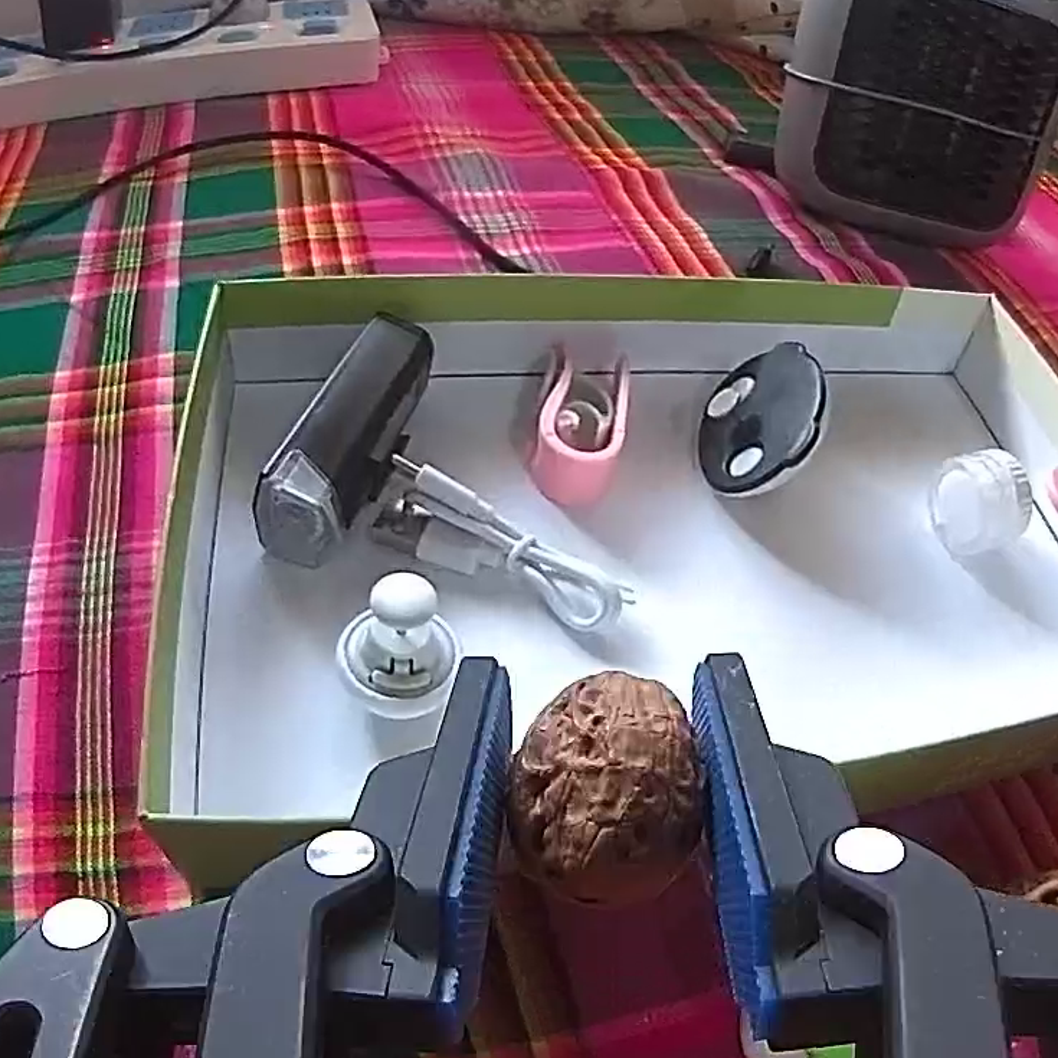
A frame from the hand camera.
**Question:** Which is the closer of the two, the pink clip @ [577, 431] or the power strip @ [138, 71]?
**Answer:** pink clip

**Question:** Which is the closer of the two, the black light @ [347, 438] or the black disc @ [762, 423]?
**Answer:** black light

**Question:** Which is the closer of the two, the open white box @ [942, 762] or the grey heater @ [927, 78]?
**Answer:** open white box

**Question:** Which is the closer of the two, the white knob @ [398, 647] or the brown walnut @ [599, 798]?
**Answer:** brown walnut

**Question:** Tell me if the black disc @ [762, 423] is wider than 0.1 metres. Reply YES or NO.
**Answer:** NO

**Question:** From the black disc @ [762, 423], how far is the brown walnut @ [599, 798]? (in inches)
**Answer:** 5.7

